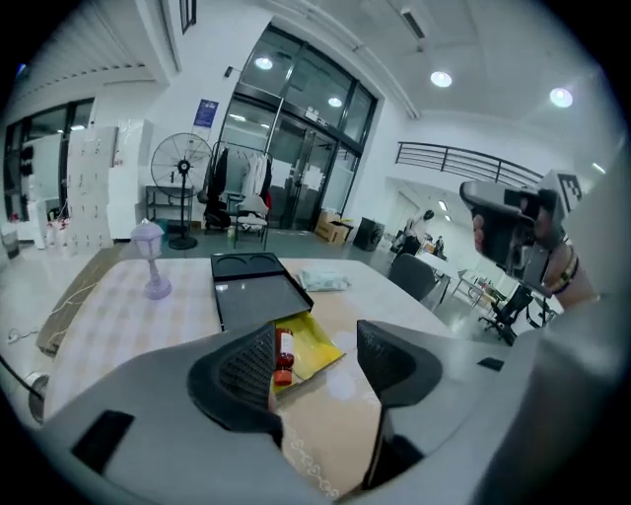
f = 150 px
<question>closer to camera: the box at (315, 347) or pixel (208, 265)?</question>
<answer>box at (315, 347)</answer>
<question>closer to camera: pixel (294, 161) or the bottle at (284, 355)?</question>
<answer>bottle at (284, 355)</answer>
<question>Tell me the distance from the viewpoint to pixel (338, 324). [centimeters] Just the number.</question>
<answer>36.9</answer>
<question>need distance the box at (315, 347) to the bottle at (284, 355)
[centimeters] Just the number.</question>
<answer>9.0</answer>
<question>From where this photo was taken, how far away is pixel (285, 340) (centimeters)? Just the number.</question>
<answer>24.4</answer>
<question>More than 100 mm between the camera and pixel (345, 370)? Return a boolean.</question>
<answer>true</answer>
